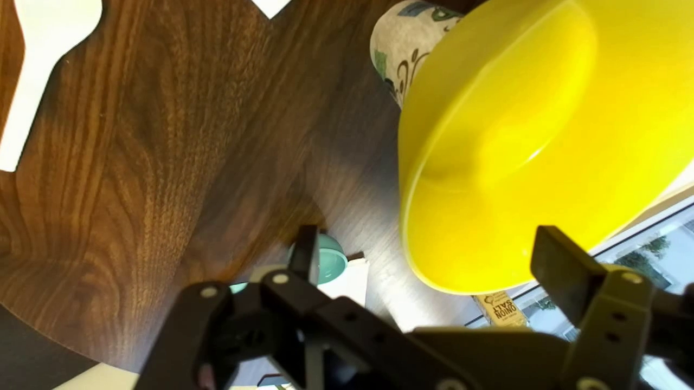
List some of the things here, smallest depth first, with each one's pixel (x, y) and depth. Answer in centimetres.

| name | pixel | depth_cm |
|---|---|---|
| white plastic spoon | [50, 28] | 21.7 |
| yellow bowl | [574, 116] | 24.1 |
| patterned paper cup | [403, 38] | 25.1 |

